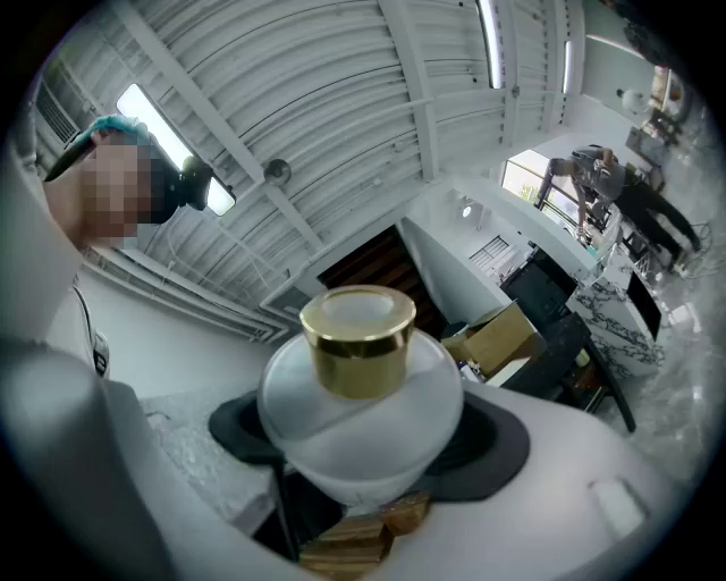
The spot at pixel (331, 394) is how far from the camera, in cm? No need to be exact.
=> 7cm
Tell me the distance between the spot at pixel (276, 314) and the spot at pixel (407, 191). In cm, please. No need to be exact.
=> 247cm
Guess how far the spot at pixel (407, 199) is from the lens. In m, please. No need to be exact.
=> 1.91m
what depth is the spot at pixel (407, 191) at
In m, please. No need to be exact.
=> 1.96m
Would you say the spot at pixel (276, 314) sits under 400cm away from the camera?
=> yes
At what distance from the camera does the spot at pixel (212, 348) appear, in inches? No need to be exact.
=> 61in
